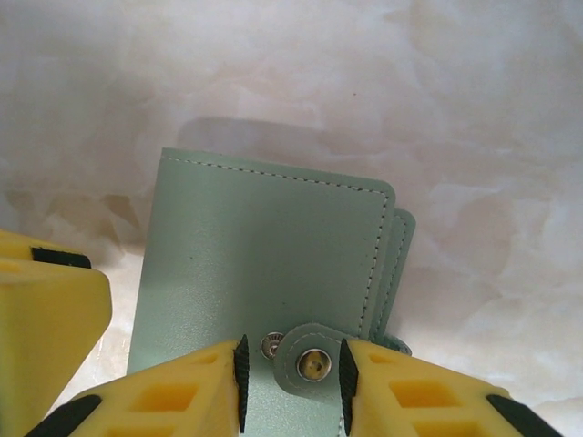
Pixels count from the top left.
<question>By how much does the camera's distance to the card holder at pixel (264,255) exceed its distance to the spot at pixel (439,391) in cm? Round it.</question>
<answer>3 cm</answer>
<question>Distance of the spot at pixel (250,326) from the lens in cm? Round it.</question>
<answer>10 cm</answer>
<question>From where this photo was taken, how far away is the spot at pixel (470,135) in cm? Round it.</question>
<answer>11 cm</answer>
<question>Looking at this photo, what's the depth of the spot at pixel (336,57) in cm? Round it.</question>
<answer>11 cm</answer>
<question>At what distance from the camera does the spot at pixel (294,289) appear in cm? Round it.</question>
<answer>10 cm</answer>
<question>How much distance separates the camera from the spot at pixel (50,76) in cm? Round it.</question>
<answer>12 cm</answer>
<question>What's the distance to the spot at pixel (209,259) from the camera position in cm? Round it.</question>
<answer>10 cm</answer>
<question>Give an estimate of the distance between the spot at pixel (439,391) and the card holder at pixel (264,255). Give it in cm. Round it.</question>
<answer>5 cm</answer>
